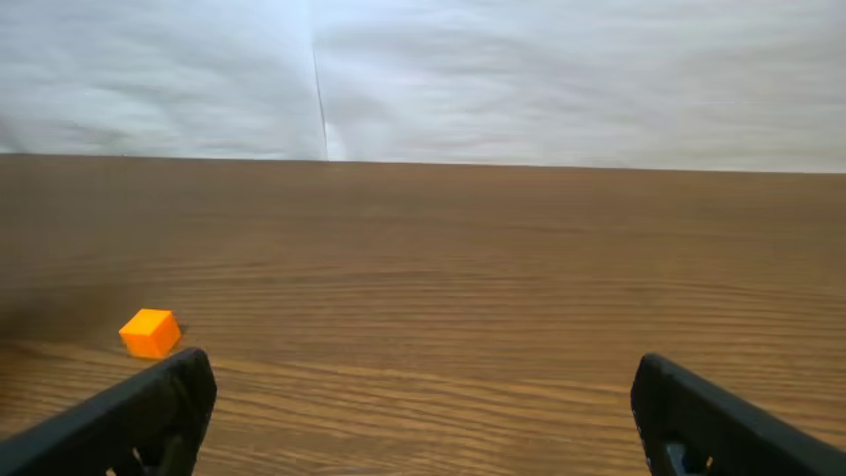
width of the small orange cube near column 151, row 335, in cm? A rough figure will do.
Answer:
4 cm
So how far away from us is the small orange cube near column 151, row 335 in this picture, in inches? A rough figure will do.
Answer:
13 in
